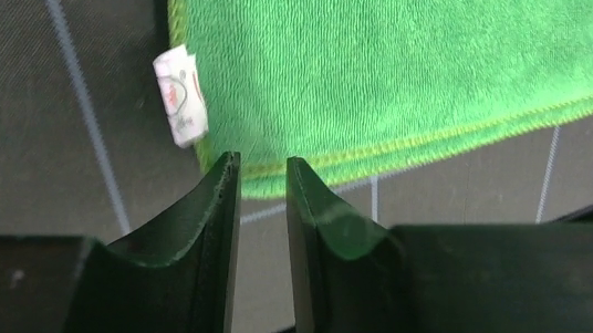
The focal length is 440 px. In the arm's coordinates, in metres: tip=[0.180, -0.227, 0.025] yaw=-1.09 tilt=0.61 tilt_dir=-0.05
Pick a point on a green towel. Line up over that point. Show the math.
Green towel: at (387, 7)
Spot straight below the gripper: (252, 152)
Error right in the image ~ 0.051 m
Error up in the image ~ 0.050 m
Image right, in the arm's axes = (cos(yaw), sin(yaw)) = (cos(-1.09), sin(-1.09)) = (0.462, -0.887)
Image up, in the arm's axes = (-sin(yaw), cos(yaw)) = (0.887, 0.462)
Move = error right * image right + error up * image up = 0.051 * (0.462, -0.887) + 0.050 * (0.887, 0.462) = (0.068, -0.022) m
Target = tip + move = (0.180, -0.227) + (0.068, -0.022) = (0.248, -0.249) m
Distance to move = sqrt(0.068**2 + (-0.022)**2) = 0.071 m
Lined up before the move (within 0.02 m)? 0.071 >= 0.02, so no
